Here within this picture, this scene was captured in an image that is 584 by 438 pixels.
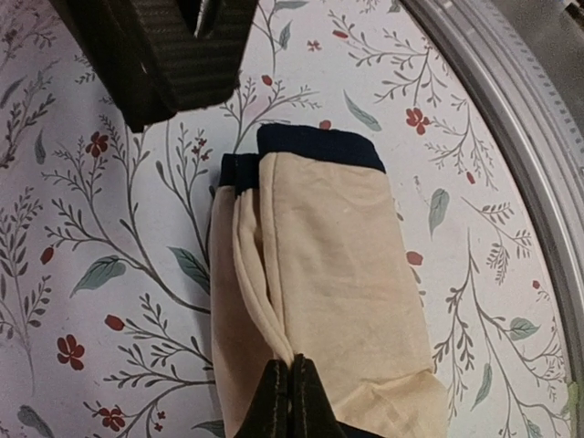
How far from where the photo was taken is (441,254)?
0.153m

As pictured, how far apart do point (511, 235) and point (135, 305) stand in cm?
21.7

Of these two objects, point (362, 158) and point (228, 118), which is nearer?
point (362, 158)

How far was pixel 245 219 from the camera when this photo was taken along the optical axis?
0.366 ft

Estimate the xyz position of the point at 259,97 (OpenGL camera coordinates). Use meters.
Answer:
(-0.016, 0.064, -0.162)

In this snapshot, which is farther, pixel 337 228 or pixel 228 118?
pixel 228 118

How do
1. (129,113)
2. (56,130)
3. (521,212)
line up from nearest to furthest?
(129,113)
(56,130)
(521,212)

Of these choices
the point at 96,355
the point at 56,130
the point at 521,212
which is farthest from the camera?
the point at 521,212

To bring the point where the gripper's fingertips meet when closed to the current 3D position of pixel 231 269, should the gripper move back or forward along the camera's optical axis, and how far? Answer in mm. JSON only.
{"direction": "forward", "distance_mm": 29}

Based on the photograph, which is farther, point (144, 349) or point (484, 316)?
point (484, 316)

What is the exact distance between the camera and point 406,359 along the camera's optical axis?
4.37 inches

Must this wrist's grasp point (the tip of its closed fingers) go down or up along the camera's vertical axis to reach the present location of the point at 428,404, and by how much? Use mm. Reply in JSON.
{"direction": "down", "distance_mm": 29}

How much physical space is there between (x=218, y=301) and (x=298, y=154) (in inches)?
2.62

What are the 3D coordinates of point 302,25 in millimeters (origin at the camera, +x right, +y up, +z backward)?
(9, 129, -185)

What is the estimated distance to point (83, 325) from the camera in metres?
0.115

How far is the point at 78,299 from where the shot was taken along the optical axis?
0.118 meters

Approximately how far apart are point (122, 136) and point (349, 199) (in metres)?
0.118

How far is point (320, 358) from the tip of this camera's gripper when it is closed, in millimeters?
12

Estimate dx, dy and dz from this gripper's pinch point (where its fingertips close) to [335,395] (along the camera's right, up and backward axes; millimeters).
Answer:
(16, -13, -4)

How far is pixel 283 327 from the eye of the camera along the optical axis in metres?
0.099

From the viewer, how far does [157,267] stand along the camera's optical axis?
0.129 metres

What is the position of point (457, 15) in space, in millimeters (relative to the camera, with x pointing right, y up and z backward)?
(163, 194, -229)

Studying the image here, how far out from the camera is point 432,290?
0.147 metres

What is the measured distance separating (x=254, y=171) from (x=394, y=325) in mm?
82

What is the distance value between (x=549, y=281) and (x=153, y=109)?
27.6cm

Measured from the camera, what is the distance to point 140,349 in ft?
0.385

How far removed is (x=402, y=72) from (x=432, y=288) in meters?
0.141
